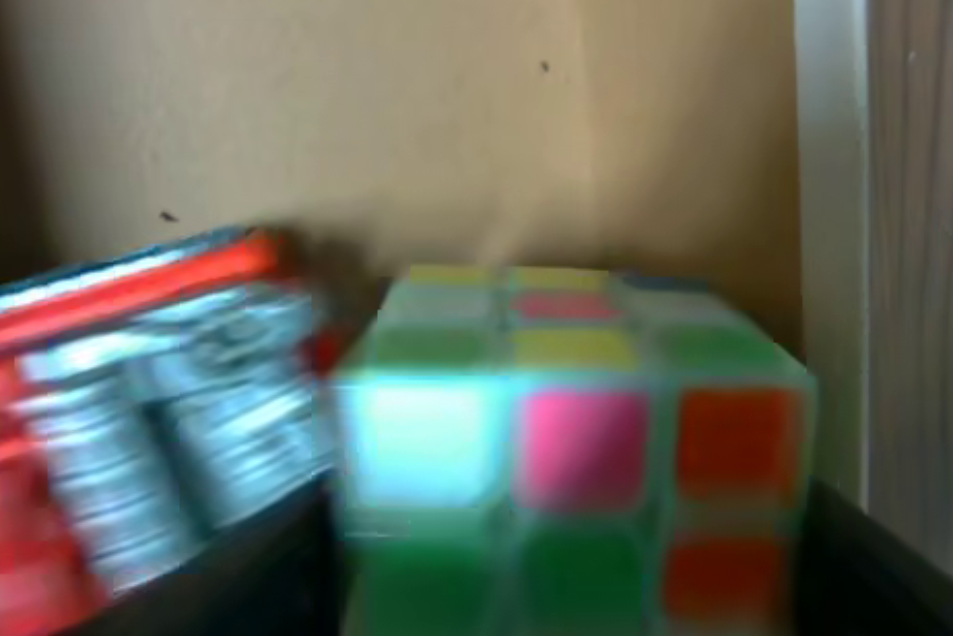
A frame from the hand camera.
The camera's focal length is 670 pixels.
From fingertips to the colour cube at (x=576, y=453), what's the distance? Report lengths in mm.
It measures 21 mm.
